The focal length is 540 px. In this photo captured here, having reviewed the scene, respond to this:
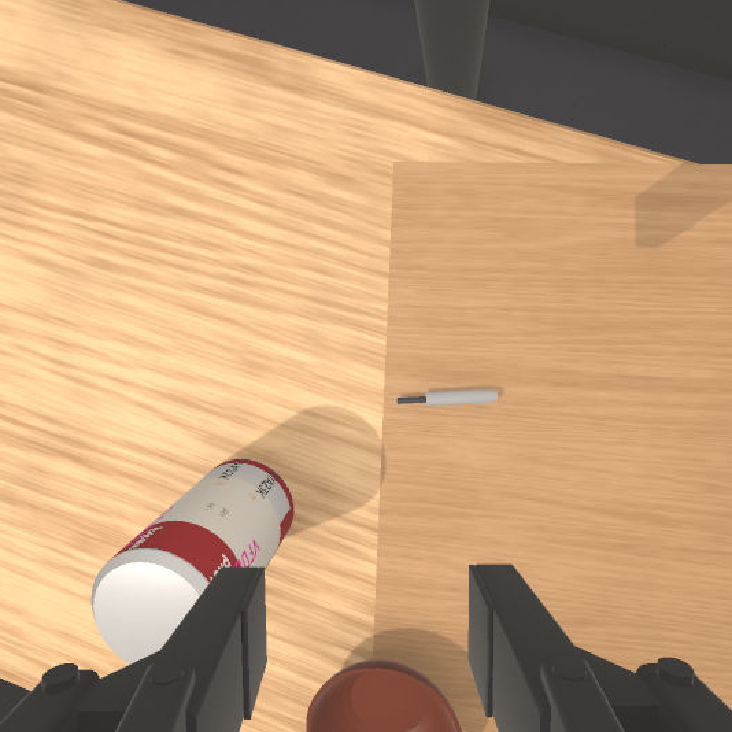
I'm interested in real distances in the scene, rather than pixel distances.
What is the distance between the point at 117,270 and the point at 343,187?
0.157 meters

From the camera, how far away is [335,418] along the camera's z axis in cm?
34.1

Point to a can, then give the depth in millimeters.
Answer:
[189,554], 246 millimeters

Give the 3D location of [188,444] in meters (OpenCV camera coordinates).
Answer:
(-0.120, 0.053, 0.362)

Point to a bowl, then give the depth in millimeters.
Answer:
(381, 713), 374 millimeters

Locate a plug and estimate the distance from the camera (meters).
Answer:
(453, 398), 0.318 meters

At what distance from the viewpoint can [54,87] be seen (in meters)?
0.328

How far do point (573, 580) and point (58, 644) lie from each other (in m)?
0.387

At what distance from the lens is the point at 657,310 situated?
0.298 m

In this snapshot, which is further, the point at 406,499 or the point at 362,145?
the point at 406,499

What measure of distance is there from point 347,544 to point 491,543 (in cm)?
9.4

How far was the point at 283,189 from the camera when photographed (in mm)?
318

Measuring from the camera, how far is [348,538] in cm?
35.6

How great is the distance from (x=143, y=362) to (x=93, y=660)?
0.244 meters

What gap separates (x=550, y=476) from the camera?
1.071ft

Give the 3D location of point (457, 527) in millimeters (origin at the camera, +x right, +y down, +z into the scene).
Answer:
(58, 103, 342)

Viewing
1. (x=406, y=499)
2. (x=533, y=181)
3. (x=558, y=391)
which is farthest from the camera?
(x=406, y=499)

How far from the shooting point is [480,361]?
1.048 feet

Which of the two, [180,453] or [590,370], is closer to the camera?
[590,370]

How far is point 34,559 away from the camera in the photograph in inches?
15.81
